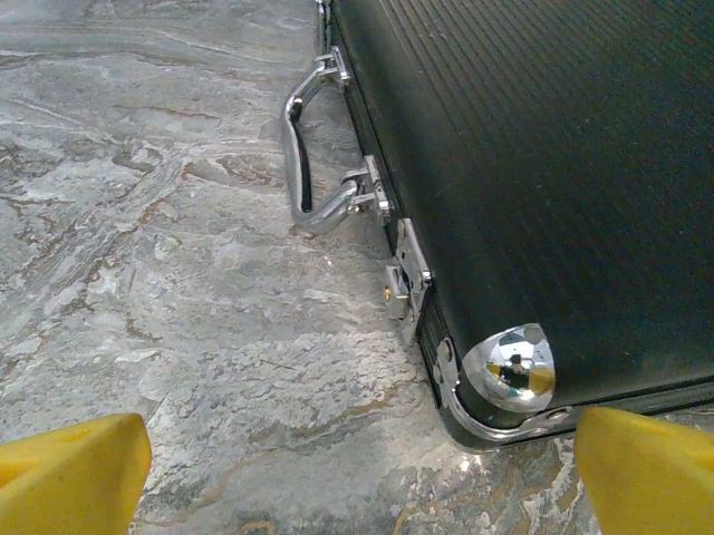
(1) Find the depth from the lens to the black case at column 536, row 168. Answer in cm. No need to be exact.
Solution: 13
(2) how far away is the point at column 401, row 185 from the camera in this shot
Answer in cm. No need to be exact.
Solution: 15
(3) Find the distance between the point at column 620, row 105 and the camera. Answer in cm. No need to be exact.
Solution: 15
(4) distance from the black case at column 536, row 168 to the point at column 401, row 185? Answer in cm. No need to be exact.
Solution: 4
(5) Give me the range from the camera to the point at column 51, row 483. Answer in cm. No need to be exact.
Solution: 7
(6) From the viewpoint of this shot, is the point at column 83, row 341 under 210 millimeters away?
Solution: yes
